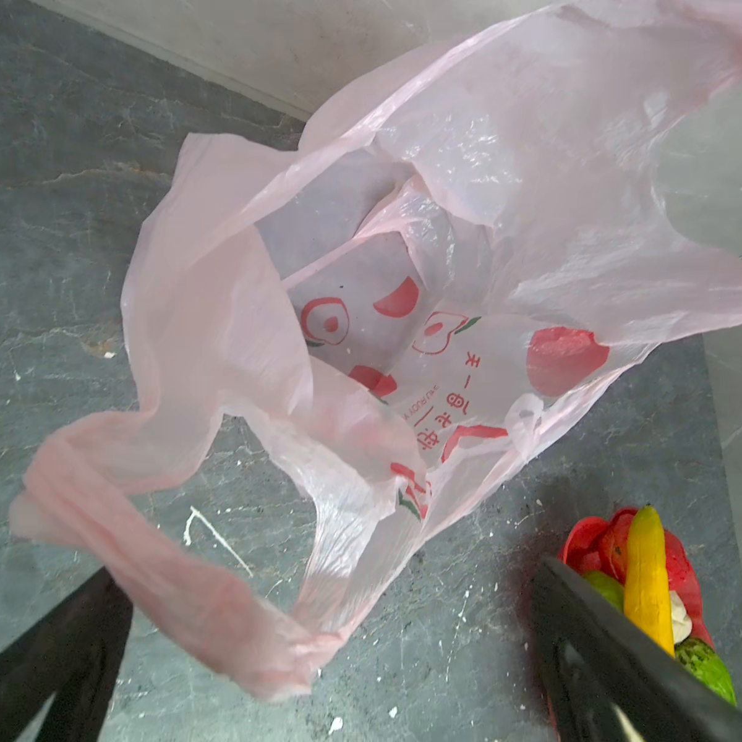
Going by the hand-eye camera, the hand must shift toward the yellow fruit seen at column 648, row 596 down.
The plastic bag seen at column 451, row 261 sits 13.6 inches from the gripper's fingertips.
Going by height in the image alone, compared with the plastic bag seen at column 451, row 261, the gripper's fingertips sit lower.
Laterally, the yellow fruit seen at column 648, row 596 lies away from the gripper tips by 11.0 inches right.
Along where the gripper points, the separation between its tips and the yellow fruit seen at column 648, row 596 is 6.7 inches.
